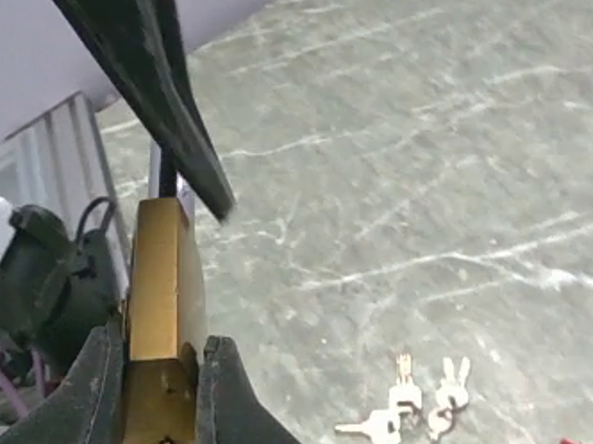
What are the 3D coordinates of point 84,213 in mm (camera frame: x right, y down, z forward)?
(-186, -8, 662)

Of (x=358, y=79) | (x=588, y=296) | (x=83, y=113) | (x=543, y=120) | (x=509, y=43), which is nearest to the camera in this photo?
(x=588, y=296)

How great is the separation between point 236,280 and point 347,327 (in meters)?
0.101

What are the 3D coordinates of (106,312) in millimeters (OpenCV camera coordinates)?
(-147, 70, 582)

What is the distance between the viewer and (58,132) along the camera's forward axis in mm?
763

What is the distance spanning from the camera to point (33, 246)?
49.0 cm

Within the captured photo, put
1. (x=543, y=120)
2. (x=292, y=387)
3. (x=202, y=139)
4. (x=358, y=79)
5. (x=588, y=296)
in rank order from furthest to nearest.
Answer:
(x=358, y=79)
(x=543, y=120)
(x=292, y=387)
(x=588, y=296)
(x=202, y=139)

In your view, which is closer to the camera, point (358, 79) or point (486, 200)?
point (486, 200)

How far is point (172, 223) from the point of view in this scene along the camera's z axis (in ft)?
0.488

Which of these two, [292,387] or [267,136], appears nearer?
[292,387]

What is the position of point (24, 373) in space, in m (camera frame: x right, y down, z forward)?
(-0.220, 0.122, 0.598)

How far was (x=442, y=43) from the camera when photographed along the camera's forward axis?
62.9 centimetres

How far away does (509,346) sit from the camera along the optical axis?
473 mm

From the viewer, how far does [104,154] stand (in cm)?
72.2

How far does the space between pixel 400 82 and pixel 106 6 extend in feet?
1.654

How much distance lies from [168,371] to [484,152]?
0.463 metres

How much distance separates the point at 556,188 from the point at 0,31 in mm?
509

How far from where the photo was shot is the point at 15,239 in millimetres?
484

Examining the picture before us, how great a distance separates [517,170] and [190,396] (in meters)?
0.450

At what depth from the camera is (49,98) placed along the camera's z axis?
78.6 centimetres

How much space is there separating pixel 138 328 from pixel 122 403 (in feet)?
0.062

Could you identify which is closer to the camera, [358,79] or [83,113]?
[358,79]

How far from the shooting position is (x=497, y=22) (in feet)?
2.028
